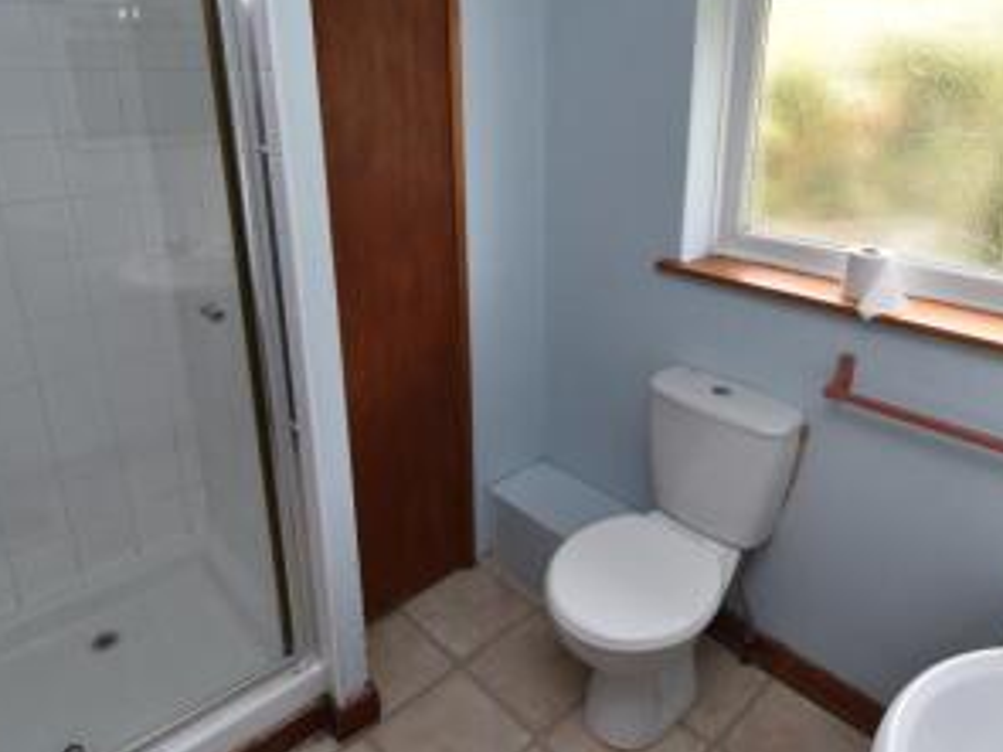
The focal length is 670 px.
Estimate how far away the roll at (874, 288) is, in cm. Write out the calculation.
Endpoints: (869, 247), (869, 320)
True size ≈ 15.8 cm
Size in the image = 320 − 247 = 73 px
Distance from the camera = focal length × true size / size in the image = 670 × 15.8 / 73 = 145.0 cm
